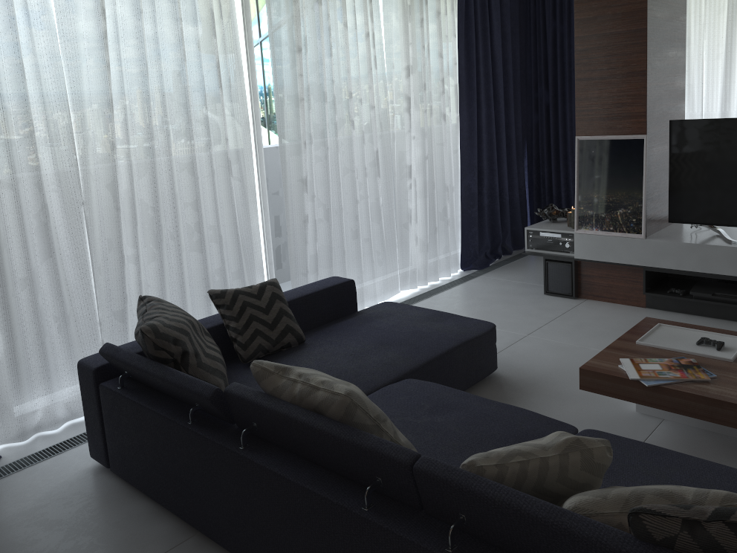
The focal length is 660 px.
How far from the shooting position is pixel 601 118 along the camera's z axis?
450 centimetres

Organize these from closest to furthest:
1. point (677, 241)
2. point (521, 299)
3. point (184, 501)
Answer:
point (184, 501), point (677, 241), point (521, 299)

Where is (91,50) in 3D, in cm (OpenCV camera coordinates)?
(-142, -115, 326)

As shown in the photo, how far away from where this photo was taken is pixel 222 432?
232 centimetres

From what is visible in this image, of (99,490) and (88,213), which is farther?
(88,213)

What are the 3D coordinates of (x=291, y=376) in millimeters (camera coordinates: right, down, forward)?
(-249, 321, 2157)

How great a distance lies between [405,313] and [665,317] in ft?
6.05

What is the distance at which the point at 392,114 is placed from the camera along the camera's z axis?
4933mm

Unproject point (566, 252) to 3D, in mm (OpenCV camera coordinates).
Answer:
(1495, -184, 4968)

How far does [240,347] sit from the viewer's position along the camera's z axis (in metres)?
3.19

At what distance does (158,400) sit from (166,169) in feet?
5.08

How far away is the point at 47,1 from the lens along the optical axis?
3.05 m

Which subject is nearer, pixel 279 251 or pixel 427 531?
pixel 427 531

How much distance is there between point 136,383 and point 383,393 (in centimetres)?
104

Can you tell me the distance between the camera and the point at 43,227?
10.4 ft

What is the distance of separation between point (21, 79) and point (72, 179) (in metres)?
0.53

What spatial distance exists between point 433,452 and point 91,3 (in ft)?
8.85

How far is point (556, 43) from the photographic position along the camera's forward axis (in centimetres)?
605

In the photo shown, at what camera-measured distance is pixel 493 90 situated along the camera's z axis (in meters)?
5.93

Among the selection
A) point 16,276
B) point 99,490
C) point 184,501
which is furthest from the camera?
point 16,276

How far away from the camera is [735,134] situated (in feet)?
13.5

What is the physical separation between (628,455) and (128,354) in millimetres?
1902

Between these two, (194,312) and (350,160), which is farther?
(350,160)
